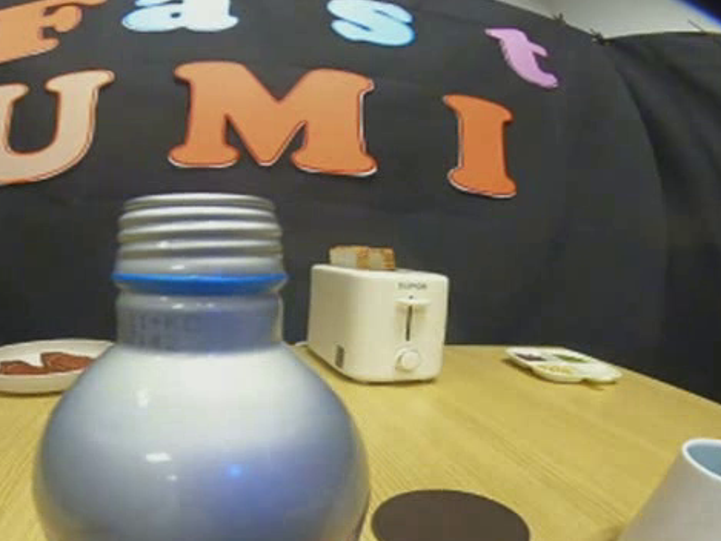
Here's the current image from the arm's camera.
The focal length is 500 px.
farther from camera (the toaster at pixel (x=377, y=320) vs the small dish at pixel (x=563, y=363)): The small dish.
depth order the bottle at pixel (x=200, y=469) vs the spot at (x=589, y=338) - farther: The spot at (x=589, y=338).
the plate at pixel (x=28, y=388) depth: 15.2 inches.
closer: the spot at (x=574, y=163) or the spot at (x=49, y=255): The spot at (x=49, y=255).
